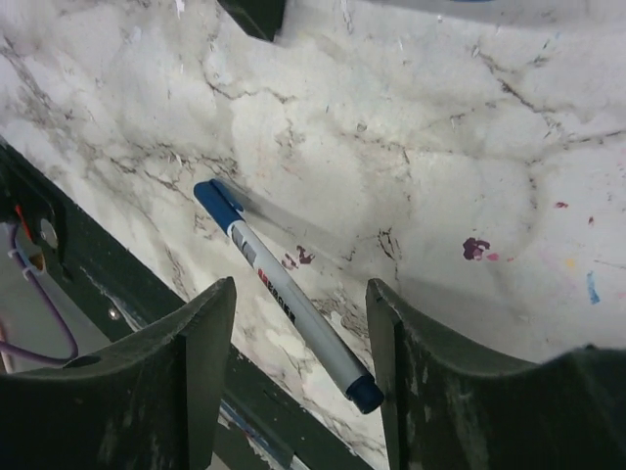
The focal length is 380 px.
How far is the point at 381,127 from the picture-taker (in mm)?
140

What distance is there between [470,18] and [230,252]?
158mm

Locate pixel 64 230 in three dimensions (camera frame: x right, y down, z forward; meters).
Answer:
(-0.232, -0.007, 0.349)

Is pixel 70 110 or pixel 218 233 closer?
pixel 218 233

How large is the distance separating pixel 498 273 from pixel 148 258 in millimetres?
233

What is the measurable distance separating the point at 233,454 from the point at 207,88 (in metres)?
0.26

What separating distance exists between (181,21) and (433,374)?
0.19 m

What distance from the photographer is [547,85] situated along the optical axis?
10.7 centimetres

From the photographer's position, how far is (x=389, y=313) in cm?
11.5

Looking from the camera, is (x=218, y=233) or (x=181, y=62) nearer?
(x=181, y=62)

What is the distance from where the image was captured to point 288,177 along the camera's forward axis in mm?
174

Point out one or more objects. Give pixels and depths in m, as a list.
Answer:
- red printed label [277, 289]: 0.151 m
- marker [256, 257]: 0.162 m

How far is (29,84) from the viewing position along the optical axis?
29.9cm

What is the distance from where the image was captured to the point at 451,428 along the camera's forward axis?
6.4 cm

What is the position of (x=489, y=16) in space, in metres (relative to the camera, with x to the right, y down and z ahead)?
(0.050, -0.064, 0.109)

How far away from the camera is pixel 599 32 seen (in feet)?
0.32

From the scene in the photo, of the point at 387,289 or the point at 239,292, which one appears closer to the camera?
the point at 387,289

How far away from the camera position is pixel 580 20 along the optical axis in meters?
0.10
